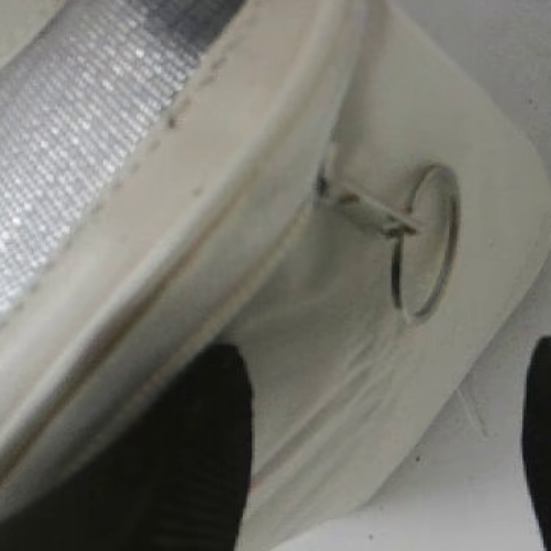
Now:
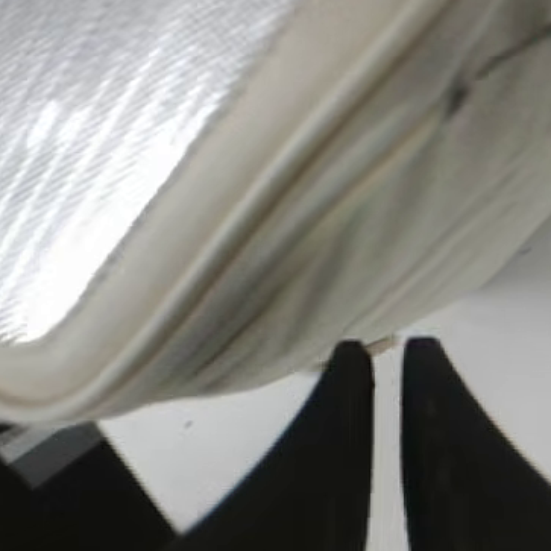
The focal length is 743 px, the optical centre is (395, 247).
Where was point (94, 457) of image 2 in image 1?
out of view
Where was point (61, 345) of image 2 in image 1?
out of view
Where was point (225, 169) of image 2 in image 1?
[21, 359]
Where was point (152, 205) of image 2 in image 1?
out of view
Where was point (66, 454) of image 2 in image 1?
out of view
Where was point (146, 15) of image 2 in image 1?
out of view
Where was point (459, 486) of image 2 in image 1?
on the gripper
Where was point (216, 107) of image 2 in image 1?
[22, 295]
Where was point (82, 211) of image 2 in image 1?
out of view
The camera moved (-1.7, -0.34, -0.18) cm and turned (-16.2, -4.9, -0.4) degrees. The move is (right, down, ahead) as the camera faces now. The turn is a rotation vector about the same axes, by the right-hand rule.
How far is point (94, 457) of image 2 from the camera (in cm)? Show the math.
Same point in image 1: out of view, so can't triangulate
Depth ≈ 64.1 cm
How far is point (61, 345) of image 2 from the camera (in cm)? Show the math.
Same point in image 1: out of view, so can't triangulate
Depth ≈ 12.5 cm
